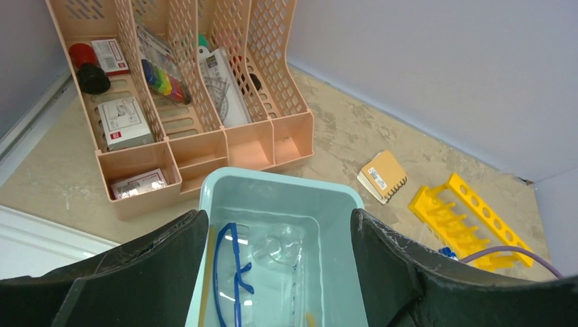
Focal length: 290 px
the teal tub @ (260, 200) from gripper fingertips: 26.7 centimeters
